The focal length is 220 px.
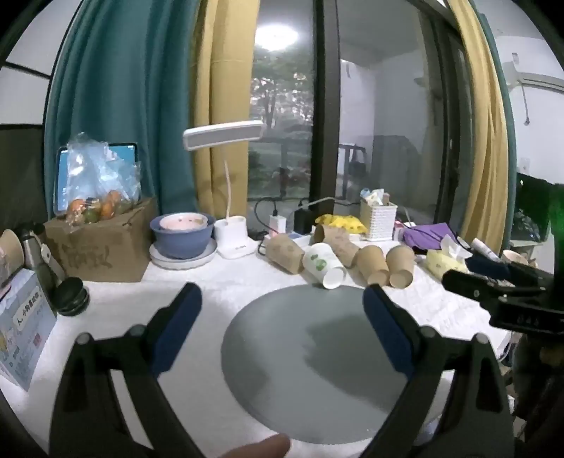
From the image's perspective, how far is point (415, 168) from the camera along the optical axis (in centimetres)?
91.3

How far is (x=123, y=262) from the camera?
13.46 inches

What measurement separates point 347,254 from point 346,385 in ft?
1.018

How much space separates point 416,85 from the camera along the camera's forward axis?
0.747 metres

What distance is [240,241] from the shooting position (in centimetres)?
56.4

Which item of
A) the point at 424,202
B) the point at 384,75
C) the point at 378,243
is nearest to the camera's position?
the point at 378,243

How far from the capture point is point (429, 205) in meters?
1.057

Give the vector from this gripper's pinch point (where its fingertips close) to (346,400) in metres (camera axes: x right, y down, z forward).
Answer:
(0.076, 0.164, 0.051)

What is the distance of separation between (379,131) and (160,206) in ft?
2.770

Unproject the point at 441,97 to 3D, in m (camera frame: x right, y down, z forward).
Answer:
(0.939, -0.766, 0.823)

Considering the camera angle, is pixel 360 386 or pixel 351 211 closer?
pixel 360 386

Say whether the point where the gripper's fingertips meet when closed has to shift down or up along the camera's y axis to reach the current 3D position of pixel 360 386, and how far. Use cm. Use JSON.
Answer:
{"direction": "down", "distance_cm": 16.0}

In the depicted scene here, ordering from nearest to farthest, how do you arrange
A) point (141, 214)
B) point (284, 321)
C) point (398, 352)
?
point (398, 352) → point (284, 321) → point (141, 214)

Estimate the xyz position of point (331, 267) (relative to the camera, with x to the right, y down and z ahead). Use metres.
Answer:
(0.095, 0.074, 0.390)

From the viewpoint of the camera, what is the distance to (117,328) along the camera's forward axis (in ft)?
0.793

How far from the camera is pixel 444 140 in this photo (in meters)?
0.895

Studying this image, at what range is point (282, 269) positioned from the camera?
0.484 meters

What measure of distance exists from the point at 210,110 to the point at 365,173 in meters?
0.621

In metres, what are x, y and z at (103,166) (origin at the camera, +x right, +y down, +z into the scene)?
(-0.421, -0.146, 0.369)

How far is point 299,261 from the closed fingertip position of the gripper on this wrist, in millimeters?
329

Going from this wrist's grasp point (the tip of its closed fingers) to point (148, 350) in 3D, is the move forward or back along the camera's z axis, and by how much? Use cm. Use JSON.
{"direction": "back", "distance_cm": 6.9}

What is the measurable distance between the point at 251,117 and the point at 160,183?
34.8 cm

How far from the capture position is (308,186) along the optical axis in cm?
76.8

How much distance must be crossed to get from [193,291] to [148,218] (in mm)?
456

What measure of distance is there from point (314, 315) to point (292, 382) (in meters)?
0.135

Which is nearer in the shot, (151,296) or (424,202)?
(151,296)

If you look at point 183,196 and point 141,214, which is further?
point 183,196
